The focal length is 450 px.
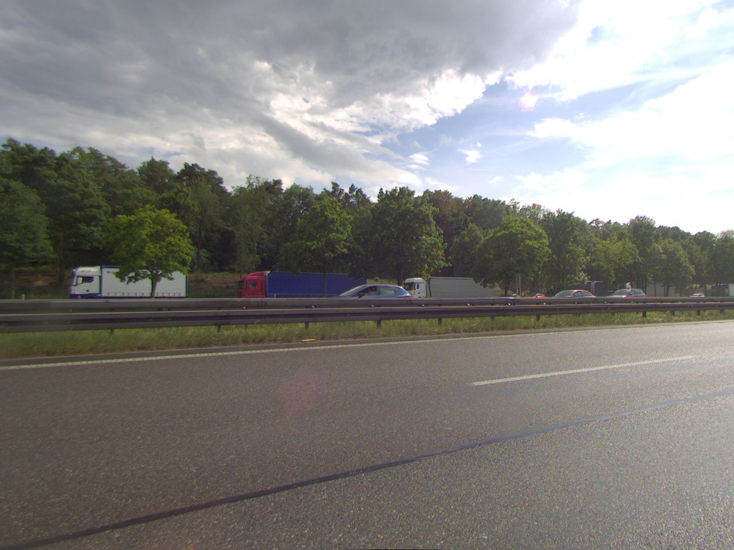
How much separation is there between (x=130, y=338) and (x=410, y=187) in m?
37.7

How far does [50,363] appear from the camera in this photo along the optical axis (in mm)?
8297

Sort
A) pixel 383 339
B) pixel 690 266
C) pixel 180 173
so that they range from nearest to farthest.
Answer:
pixel 383 339 < pixel 690 266 < pixel 180 173

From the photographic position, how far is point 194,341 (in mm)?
9367

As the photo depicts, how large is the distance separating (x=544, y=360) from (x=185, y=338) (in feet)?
22.9

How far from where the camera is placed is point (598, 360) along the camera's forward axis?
7.74 meters

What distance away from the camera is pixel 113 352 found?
8.76m

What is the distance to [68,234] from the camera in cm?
5258

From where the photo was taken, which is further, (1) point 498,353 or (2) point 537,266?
(2) point 537,266

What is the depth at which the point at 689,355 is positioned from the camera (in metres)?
8.33

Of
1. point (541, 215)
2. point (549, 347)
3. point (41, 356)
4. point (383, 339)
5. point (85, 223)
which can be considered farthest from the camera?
point (541, 215)

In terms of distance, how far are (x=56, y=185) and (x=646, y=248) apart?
256 feet

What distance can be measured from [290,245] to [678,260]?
59.2m

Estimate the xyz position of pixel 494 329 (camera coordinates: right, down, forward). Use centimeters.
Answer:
(369, 150, 1279)

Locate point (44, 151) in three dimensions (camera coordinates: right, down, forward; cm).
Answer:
(-3652, -1354, 5424)

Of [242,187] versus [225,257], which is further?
[225,257]

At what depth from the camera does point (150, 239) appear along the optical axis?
37607 mm

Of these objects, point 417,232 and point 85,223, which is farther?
point 85,223

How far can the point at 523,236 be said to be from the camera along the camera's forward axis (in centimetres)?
5013

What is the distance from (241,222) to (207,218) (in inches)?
212

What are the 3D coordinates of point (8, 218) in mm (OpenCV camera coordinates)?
(-32240, -4862, 43352)

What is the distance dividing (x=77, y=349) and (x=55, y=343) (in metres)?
0.38

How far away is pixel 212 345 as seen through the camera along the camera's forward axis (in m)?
9.44
